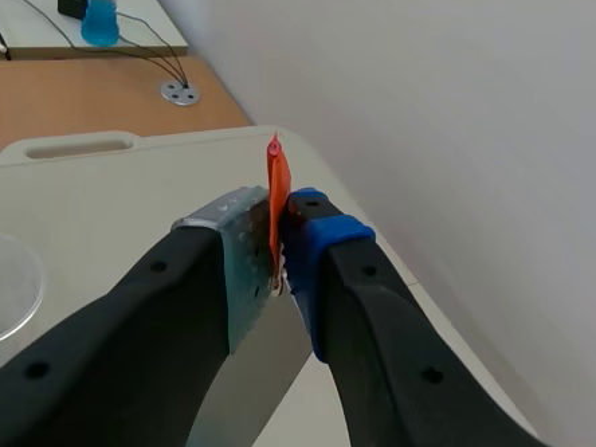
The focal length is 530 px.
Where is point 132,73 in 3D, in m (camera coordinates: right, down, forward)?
(-0.316, -0.288, 1.009)

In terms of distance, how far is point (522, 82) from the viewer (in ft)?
1.83

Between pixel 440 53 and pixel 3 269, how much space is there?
52.1 centimetres

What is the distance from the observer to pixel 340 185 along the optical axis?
634 millimetres

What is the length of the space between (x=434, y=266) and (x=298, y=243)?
2.107 feet

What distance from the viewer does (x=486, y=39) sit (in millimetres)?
579

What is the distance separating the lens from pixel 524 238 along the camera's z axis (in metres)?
0.60

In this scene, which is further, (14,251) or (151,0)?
(151,0)

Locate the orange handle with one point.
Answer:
(277, 180)

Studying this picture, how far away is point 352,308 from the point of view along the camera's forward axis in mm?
83

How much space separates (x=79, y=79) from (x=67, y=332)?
0.99 m

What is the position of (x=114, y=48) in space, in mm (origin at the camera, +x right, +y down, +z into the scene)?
(-358, -342, 1030)

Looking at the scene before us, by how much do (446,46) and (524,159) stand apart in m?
0.17

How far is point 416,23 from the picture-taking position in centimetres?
65.4

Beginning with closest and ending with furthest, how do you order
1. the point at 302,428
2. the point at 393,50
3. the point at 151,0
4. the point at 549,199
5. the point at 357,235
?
the point at 357,235 → the point at 302,428 → the point at 549,199 → the point at 393,50 → the point at 151,0

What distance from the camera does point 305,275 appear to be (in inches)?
4.26

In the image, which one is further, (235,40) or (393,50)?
(235,40)

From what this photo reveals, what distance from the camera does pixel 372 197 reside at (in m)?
0.80
